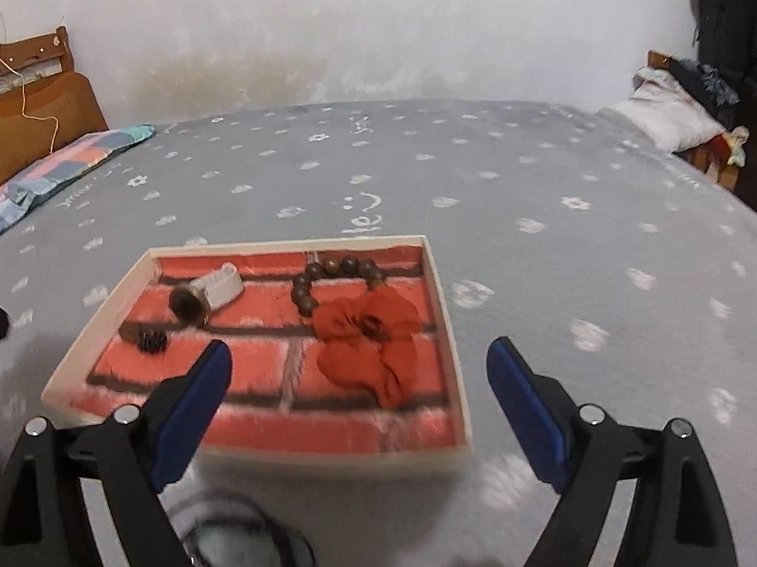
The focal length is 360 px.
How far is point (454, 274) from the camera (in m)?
0.361
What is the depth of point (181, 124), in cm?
126.3
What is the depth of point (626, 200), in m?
0.488
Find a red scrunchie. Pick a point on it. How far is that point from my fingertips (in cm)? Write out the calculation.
Where the fingertips would meet: pixel (360, 340), depth ≈ 12.9 cm
Red scrunchie: pixel (351, 361), depth ≈ 23.6 cm
Ahead = object depth - fingertip depth = 23.6 - 12.9 = 10.7 cm
Right of the fingertips ≈ -0.5 cm
Down from the fingertips ≈ 4.6 cm
Straight-line distance = √(ahead² + right² + down²) = √(10.7² + (-0.5)² + 4.6²) = 11.7 cm
